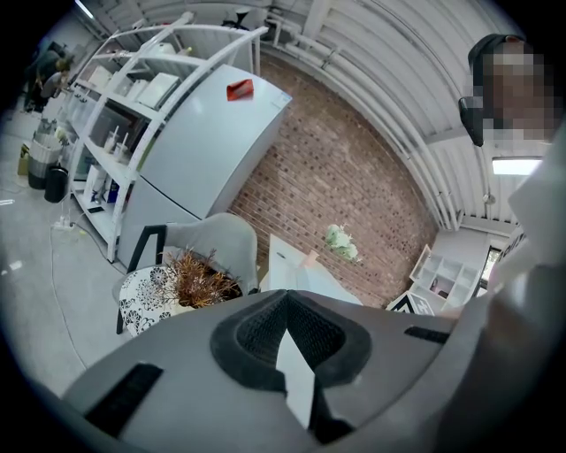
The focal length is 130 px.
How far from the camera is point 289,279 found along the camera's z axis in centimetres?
50.6

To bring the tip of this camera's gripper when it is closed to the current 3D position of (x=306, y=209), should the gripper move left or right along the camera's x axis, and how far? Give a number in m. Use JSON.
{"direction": "right", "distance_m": 0.207}

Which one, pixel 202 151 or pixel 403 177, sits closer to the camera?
pixel 202 151

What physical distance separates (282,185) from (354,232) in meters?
0.999

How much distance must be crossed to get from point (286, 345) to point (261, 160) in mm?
1330

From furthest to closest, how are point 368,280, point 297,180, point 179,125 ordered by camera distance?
point 368,280 > point 297,180 > point 179,125

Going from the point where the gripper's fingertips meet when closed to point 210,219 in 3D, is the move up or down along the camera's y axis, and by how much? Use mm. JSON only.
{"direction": "up", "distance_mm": 74}

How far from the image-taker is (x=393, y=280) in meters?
1.785

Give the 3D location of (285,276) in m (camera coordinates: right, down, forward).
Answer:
(-0.001, 0.208, 0.505)

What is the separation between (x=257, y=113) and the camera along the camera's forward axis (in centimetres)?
58.6

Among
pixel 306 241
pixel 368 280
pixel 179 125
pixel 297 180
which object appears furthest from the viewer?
pixel 368 280

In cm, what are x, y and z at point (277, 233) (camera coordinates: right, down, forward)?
(-8.4, 9.4, 134.8)

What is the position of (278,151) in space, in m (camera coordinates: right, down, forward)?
(-0.073, -0.708, 1.215)

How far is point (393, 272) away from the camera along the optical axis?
5.729ft

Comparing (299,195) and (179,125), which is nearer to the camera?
(179,125)

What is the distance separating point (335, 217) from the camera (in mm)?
1423

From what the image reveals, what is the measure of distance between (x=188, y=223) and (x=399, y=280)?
2.953 m

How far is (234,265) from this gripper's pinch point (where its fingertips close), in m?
0.634

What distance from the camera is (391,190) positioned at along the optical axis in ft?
4.928

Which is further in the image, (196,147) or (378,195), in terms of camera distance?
(378,195)

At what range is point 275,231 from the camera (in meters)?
1.342

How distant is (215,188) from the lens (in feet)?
2.054

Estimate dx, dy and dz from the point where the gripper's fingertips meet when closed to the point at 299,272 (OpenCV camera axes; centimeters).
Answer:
(5.2, 16.2, 45.1)

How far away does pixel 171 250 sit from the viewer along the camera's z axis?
1.718 ft

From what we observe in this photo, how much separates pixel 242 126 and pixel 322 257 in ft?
4.624

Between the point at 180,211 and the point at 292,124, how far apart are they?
1.283 m

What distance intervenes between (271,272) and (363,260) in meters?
1.592
